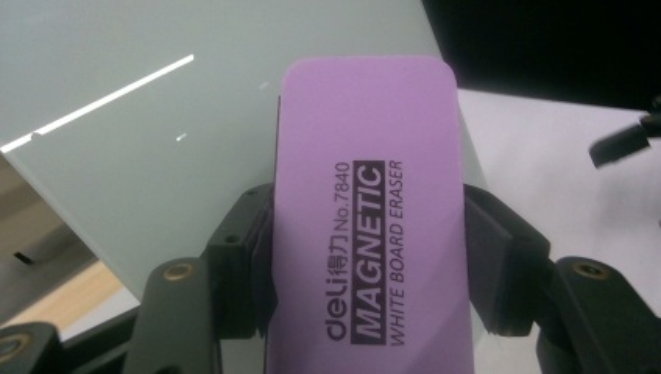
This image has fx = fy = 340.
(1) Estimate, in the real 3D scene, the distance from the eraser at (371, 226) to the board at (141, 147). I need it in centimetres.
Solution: Estimated: 10.0 cm.
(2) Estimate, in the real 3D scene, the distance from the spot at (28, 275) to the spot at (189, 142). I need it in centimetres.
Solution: Estimated: 135.7 cm.
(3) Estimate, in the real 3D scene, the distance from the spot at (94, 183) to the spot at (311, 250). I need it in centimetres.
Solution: Estimated: 9.1 cm.
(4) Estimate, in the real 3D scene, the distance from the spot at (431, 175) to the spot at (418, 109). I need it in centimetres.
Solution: Estimated: 1.7 cm.
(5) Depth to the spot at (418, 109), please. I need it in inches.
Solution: Maybe 3.4 in.
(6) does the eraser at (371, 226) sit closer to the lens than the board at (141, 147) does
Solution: yes
